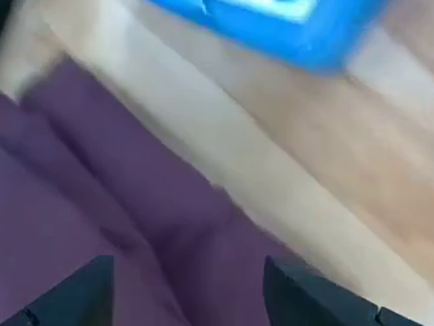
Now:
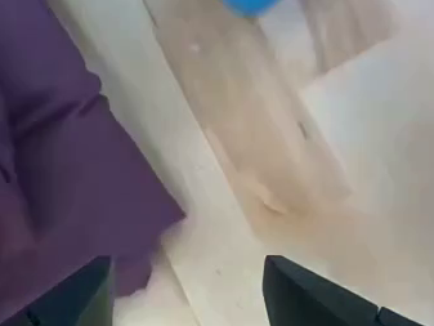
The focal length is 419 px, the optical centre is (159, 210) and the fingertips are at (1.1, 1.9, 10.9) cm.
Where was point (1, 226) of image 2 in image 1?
out of view
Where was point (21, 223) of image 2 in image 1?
out of view
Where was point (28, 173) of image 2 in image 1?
[191, 301]
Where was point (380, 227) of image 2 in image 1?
out of view
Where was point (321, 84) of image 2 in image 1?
out of view
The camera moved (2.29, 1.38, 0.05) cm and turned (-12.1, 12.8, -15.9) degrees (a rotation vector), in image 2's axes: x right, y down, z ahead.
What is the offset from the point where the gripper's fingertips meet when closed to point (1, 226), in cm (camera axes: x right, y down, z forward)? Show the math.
Same point in image 1: out of view, so can't triangulate
Depth by eye ≈ 15.6 cm
Right of the camera = (x - centre x) × depth / focal length = (1 - 159) × 15.6 / 419 = -5.9 cm
Down from the camera = (y - centre y) × depth / focal length = (226 - 210) × 15.6 / 419 = 0.6 cm
From the fingertips = (right, down, depth) - fingertips = (-5.9, 0.6, 15.6) - (1.1, 1.9, 10.9) = (-7.0, -1.3, 4.7) cm
Between the fingers? no
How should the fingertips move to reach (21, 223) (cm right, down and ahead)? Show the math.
Same point in image 1: out of view, so can't triangulate
Depth by eye ≈ 16.2 cm
Right of the camera = (x - centre x) × depth / focal length = (21 - 159) × 16.2 / 419 = -5.3 cm
Down from the camera = (y - centre y) × depth / focal length = (223 - 210) × 16.2 / 419 = 0.5 cm
From the fingertips = (right, down, depth) - fingertips = (-5.3, 0.5, 16.2) - (1.1, 1.9, 10.9) = (-6.4, -1.4, 5.3) cm
Between the fingers? no
